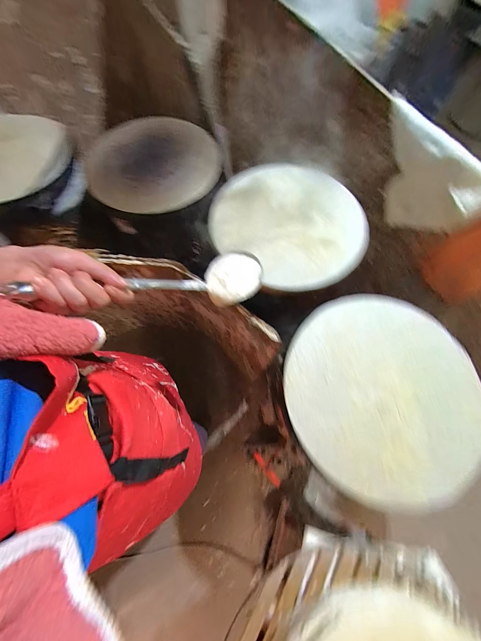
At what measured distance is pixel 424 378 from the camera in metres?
0.482

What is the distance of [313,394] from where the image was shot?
19.05 inches

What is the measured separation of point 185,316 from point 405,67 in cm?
163.9

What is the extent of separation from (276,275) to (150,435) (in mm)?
408

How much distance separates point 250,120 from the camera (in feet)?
3.531

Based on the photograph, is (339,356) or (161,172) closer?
(339,356)

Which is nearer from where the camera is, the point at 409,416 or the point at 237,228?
the point at 409,416

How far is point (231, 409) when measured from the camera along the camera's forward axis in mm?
1318

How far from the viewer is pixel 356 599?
37.0 centimetres

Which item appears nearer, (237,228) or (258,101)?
(237,228)

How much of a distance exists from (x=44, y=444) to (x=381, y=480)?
48.6cm

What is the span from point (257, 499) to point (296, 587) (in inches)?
32.15

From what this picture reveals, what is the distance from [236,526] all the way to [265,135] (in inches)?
66.84

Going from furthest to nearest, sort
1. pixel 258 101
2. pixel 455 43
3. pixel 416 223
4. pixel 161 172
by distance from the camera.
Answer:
pixel 455 43, pixel 258 101, pixel 161 172, pixel 416 223

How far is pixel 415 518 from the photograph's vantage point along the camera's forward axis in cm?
156.3

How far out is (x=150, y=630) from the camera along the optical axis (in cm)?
105.2

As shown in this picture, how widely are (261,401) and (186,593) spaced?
87.0 centimetres

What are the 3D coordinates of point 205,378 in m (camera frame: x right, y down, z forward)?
(-0.193, 0.318, 1.366)

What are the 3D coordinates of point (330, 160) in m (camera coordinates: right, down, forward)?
(0.282, -0.503, 0.779)

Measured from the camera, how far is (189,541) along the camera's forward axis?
1110 millimetres

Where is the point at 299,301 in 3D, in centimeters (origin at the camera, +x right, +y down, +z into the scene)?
(22.4, -7.4, 94.8)

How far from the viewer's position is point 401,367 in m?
0.498

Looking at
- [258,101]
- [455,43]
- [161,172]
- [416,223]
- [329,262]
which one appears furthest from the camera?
[455,43]
